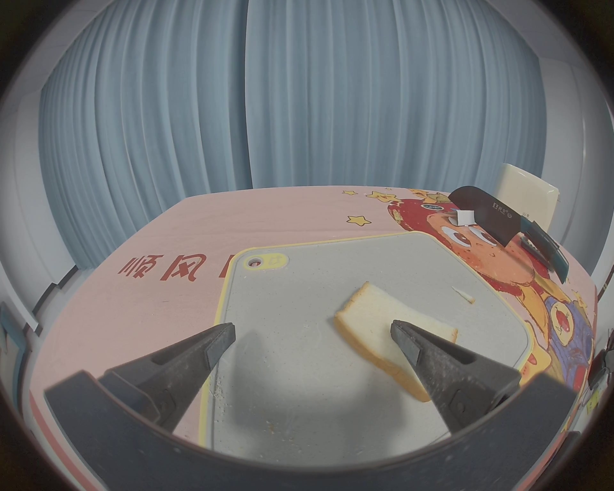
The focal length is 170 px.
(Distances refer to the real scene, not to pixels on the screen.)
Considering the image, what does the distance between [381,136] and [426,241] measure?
0.856m

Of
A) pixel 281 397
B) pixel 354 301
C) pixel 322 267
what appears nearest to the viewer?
pixel 281 397

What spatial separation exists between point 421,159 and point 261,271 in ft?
3.715

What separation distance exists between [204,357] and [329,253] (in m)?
0.141

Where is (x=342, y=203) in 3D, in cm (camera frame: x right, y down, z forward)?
(7.1, -8.4, 32.1)

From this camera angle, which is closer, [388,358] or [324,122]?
[388,358]

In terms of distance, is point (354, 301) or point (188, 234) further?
point (188, 234)

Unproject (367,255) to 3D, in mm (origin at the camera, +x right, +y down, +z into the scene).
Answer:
(63, 10, 169)

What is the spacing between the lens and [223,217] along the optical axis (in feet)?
0.904

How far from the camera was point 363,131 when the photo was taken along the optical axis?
743 millimetres

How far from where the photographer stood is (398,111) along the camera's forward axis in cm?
67.4

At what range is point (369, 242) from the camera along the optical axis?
19.2 cm

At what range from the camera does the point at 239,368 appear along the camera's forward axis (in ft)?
0.260

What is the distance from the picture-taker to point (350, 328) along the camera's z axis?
0.091 meters

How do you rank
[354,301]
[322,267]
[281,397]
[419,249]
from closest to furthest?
1. [281,397]
2. [354,301]
3. [322,267]
4. [419,249]

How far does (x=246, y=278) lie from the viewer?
0.144 meters

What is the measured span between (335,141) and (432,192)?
1.846ft

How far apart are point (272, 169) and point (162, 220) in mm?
676

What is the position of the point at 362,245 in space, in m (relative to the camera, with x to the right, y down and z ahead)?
(0.064, -0.001, 0.187)

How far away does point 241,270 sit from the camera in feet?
0.502

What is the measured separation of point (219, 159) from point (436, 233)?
3.231 ft

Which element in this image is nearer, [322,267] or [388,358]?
[388,358]

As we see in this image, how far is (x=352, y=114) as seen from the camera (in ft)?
2.290
